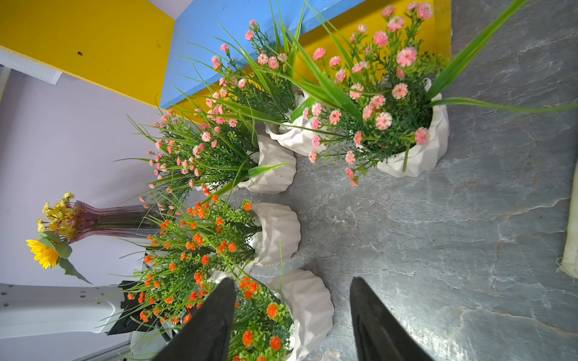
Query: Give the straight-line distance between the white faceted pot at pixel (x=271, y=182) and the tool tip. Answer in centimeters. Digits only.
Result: 23.6
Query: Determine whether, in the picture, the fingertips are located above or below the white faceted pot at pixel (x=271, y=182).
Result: Below
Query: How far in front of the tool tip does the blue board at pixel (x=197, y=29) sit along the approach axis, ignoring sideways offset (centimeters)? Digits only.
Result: 36.5
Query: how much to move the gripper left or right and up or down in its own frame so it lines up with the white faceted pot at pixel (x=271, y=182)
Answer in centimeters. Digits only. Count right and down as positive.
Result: -3.2, 6.7
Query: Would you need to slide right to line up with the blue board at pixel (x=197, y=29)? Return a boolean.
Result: False
